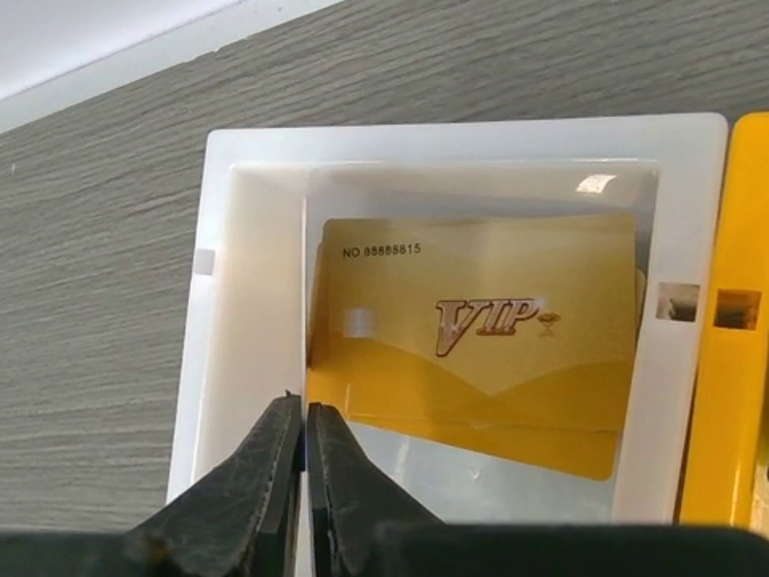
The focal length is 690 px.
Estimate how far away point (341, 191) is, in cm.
18.5
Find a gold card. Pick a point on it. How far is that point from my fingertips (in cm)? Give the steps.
Where the fingertips would meet: pixel (298, 413), depth ≈ 14.9 cm
Gold card: pixel (475, 312), depth ≈ 18.8 cm
Ahead = object depth − fingertip depth = 18.8 − 14.9 = 3.9 cm
Right of the fingertips ≈ 4.7 cm
Down from the fingertips ≈ -2.3 cm
Total distance = √(ahead² + right² + down²) = √(3.9² + 4.7² + (-2.3)²) = 6.5 cm
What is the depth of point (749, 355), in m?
0.12
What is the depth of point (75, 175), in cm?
32.6
